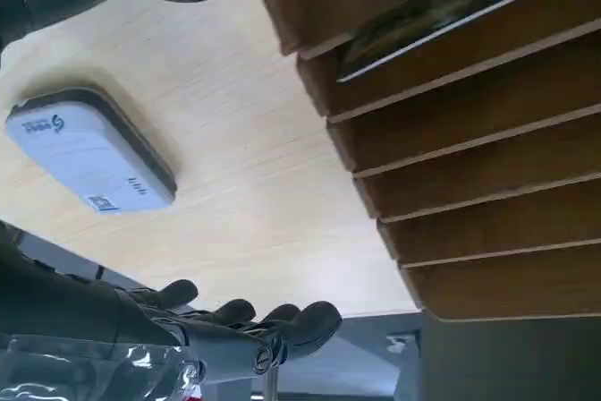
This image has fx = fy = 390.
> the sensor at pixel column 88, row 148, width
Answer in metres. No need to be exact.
0.14
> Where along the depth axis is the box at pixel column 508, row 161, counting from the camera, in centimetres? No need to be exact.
16
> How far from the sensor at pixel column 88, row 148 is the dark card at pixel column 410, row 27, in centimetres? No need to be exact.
26
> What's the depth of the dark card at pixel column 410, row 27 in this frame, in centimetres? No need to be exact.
10
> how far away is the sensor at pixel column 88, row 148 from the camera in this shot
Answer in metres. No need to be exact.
0.31
